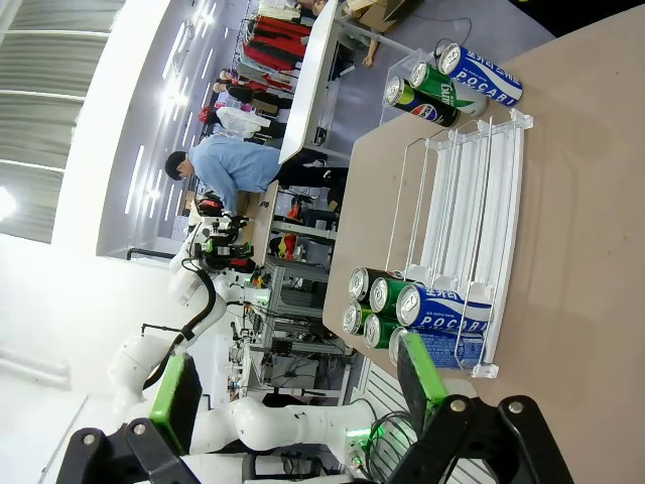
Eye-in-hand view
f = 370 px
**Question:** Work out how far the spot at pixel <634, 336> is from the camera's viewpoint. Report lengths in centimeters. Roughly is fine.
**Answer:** 27 centimeters.

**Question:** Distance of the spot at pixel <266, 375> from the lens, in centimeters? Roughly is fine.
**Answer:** 320 centimeters.

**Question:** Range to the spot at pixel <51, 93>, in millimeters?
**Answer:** 2899 millimeters.

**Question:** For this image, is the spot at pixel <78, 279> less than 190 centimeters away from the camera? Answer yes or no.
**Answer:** No.

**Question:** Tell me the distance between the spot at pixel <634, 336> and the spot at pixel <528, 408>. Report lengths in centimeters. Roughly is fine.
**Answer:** 32 centimeters.

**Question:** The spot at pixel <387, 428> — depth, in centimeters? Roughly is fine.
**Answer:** 90 centimeters.

